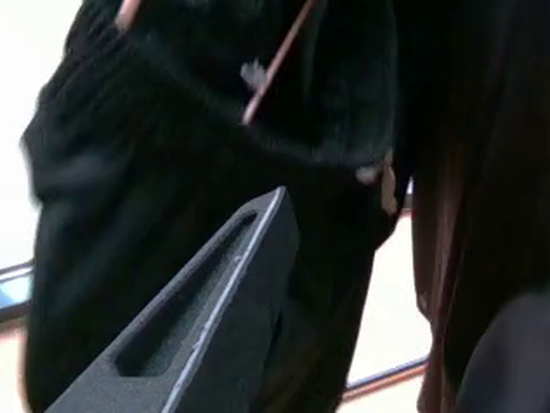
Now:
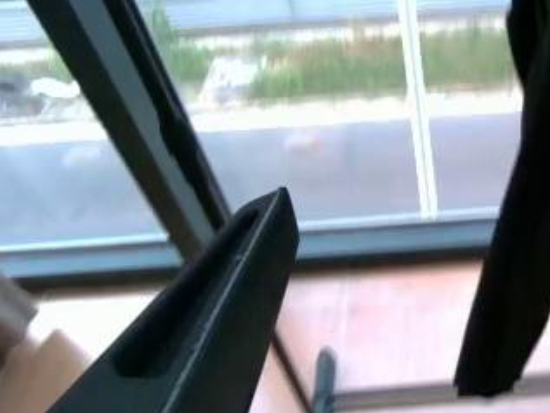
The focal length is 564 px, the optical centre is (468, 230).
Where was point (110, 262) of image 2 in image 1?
out of view
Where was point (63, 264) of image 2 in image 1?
out of view
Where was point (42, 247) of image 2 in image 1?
out of view
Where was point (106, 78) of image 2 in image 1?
out of view
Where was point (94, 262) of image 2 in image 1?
out of view
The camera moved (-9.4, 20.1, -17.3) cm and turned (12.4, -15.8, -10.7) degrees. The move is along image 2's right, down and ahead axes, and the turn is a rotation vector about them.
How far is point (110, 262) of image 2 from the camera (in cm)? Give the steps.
Match in image 1: out of view, so can't triangulate
Estimated depth ~ 142.9 cm
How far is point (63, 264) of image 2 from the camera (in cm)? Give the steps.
Match in image 1: out of view, so can't triangulate
Estimated depth ~ 142.2 cm
